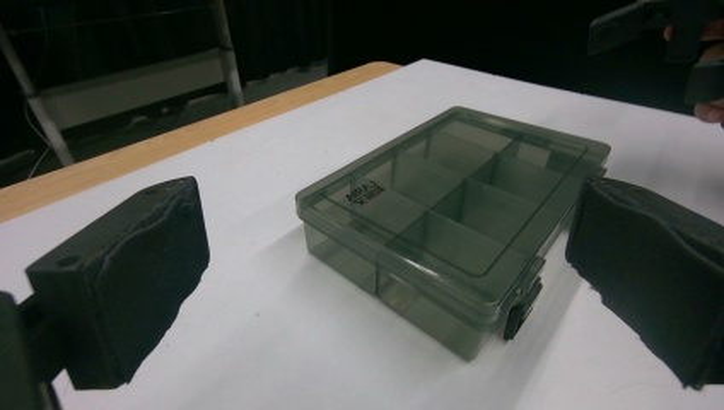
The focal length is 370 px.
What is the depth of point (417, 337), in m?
0.20
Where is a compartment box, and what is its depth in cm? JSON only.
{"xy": [432, 219], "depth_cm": 22.2}
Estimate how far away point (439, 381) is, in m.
0.18
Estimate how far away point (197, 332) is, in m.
0.20
